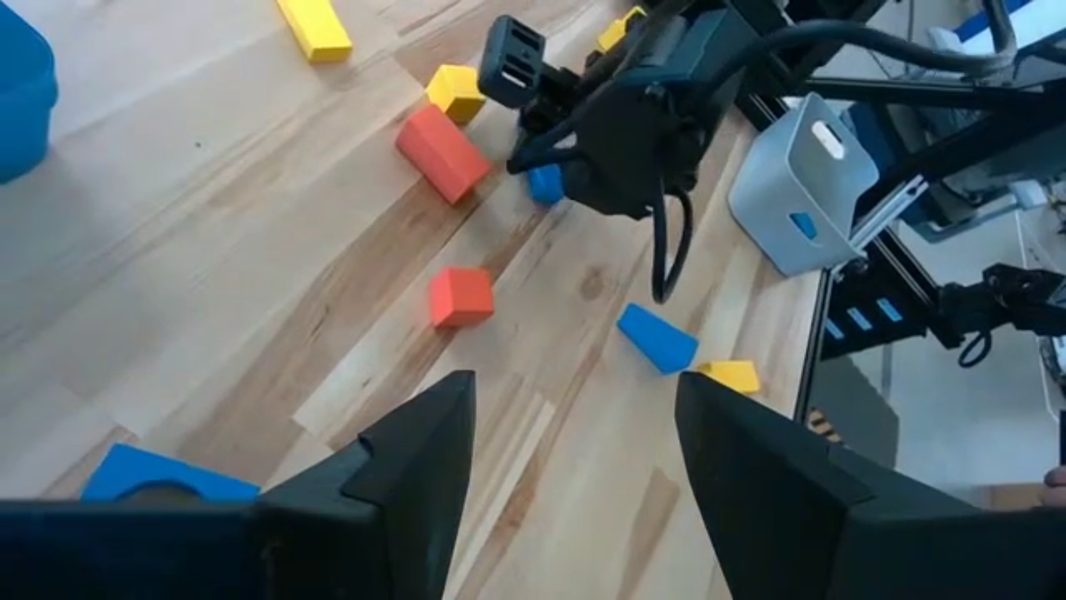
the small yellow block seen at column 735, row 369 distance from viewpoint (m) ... 0.48
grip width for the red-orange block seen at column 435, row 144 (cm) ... 4
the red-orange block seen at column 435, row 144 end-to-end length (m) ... 0.06
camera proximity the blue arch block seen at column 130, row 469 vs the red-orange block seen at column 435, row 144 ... blue arch block
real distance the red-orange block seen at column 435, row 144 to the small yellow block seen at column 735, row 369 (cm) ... 32
